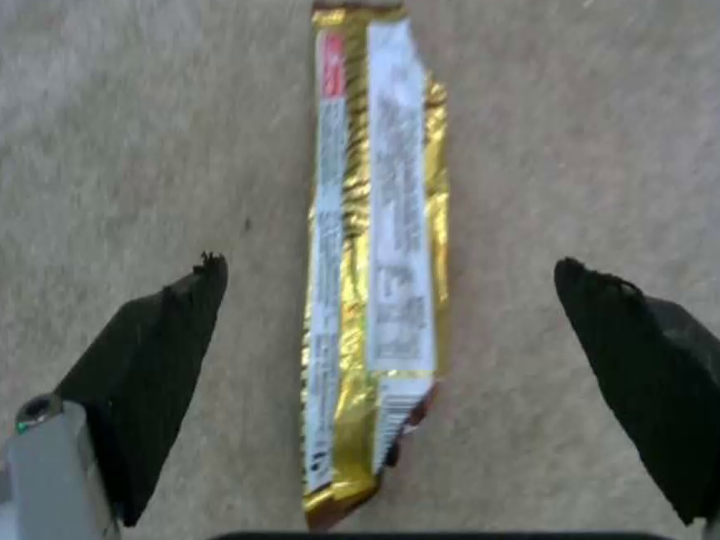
Operator: Give me the range from the camera to pixel (x=231, y=271). Tell me briefly.
Robot: Around 20.1 cm.
Operator: Give me the range from the camera to pixel (x=717, y=368). Tell me briefly.
Robot: Around 7.5 cm.
Operator: Give me the range from the camera to pixel (x=114, y=432). Tell me briefly.
Robot: Around 7.0 cm.
Operator: Give me the range from the camera to pixel (x=273, y=280). Tell me briefly.
Robot: Around 20.1 cm.
